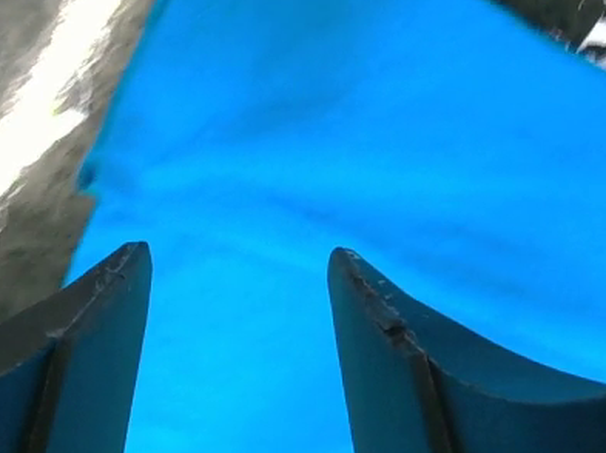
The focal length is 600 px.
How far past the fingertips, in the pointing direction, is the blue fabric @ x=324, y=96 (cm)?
7.3
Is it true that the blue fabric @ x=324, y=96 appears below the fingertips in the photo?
no
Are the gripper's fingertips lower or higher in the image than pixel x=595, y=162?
lower
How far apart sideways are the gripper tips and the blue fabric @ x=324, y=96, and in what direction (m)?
0.028 right
